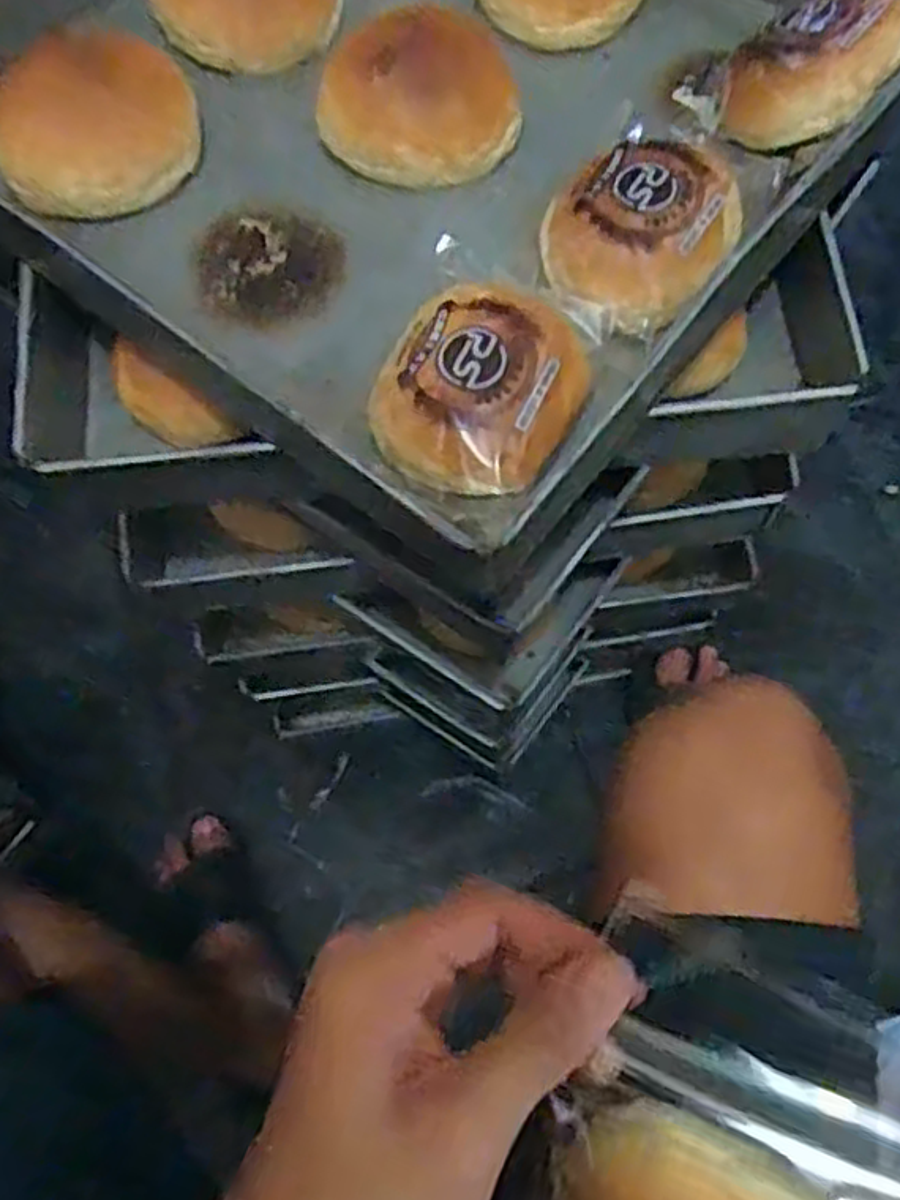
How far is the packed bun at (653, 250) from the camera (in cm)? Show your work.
Edge pixels: (714, 151), (576, 304)
Physical size ≈ 9.8 cm
Apparent size = sqrt((714 - 576)^2 + (304 - 151)^2) = 206 px
Focal length ≈ 970 px
Distance from the camera = focal length * physical size / apparent size = 970 * 9.8 / 206 = 46.1 cm
